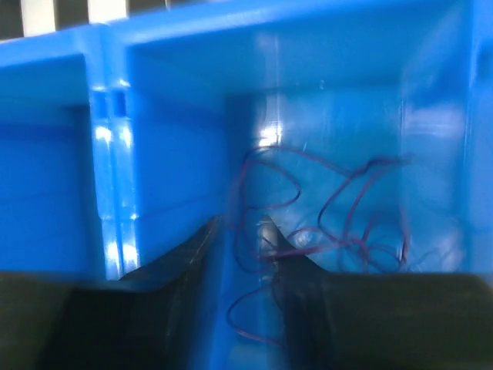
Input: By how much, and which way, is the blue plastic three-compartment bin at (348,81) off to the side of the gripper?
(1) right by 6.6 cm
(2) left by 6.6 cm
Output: 1
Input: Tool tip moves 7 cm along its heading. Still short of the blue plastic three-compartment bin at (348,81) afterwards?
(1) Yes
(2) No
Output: 1
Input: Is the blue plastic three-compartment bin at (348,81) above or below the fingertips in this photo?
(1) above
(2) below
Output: 1
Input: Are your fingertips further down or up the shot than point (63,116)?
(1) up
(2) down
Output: 2
